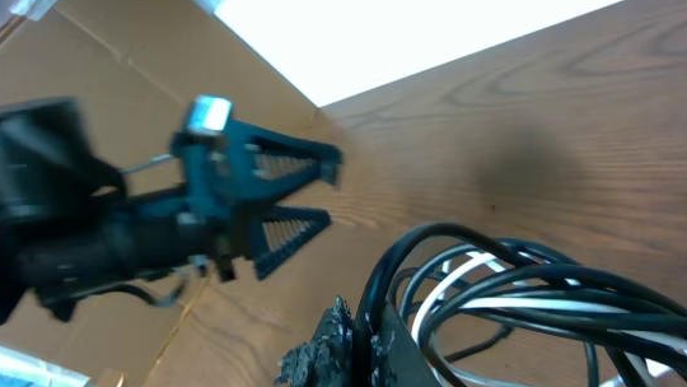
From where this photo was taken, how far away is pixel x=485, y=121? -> 0.559 meters
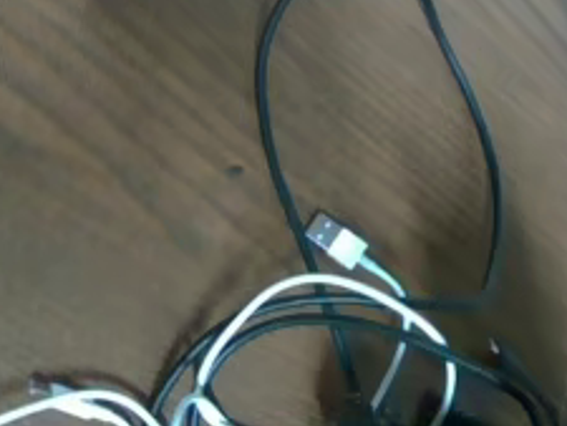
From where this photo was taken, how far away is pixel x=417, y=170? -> 0.386 meters
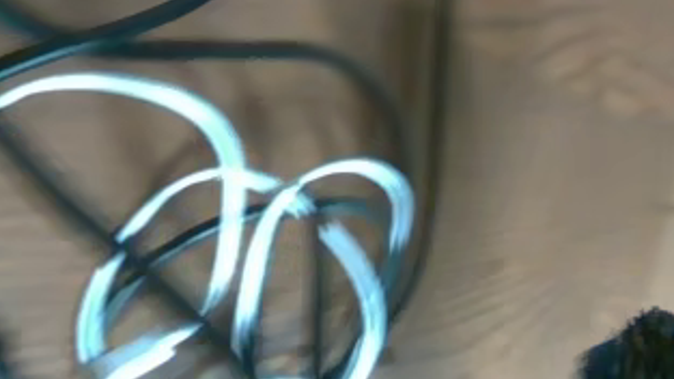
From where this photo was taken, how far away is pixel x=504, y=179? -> 0.409 meters
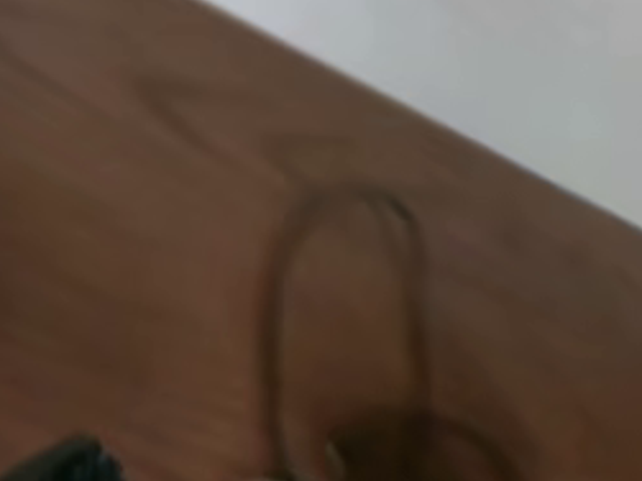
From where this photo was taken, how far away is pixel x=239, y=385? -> 0.497 meters
